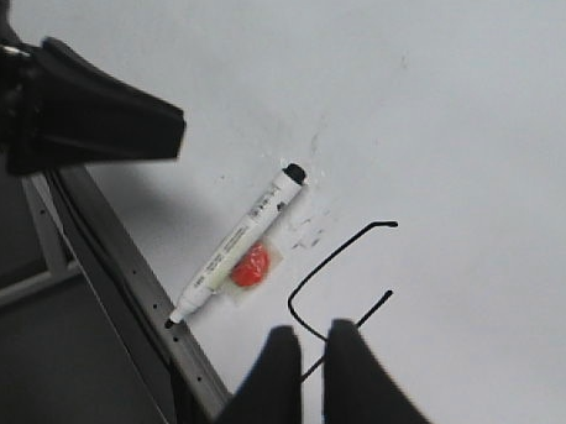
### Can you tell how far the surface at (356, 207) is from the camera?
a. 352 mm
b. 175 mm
a.

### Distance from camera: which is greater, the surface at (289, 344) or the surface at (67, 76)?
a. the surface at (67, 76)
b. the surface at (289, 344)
a.

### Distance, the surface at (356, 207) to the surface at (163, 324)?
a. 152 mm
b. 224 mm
a.

